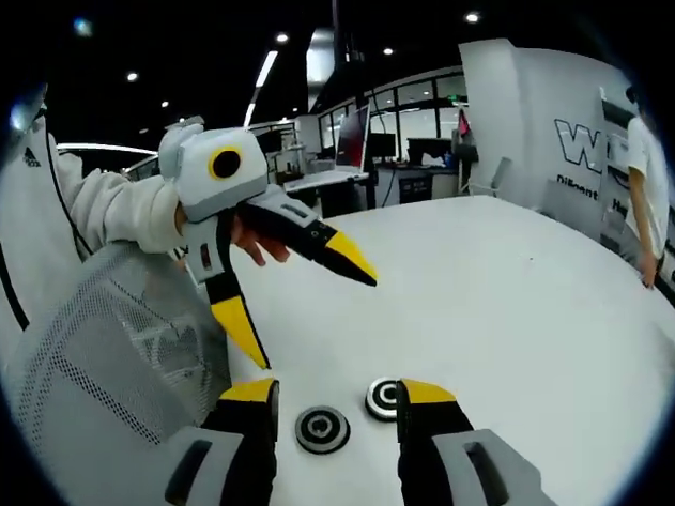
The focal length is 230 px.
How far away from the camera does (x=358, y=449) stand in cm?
12.8

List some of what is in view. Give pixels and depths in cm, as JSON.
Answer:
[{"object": "wheels", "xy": [323, 428], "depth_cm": 13.5}]

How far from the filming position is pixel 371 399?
0.507 ft

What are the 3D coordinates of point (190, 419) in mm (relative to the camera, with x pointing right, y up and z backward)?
(-137, -151, -133)

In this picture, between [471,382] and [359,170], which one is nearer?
[471,382]

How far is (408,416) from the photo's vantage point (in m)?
0.071

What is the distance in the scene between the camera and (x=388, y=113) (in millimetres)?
3197

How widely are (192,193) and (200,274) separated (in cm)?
5.7

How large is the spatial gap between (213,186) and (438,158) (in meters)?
2.486

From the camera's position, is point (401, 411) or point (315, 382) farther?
point (315, 382)

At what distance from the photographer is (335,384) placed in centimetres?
19.0

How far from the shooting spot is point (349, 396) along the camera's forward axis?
177mm

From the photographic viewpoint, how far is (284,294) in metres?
0.333

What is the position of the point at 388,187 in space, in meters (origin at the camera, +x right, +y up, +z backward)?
(0.433, 0.558, -1.837)

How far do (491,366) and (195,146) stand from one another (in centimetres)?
32.7

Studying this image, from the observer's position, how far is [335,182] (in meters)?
0.674

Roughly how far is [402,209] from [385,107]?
3.474m

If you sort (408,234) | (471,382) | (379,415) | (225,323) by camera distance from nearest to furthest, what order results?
(225,323)
(379,415)
(471,382)
(408,234)
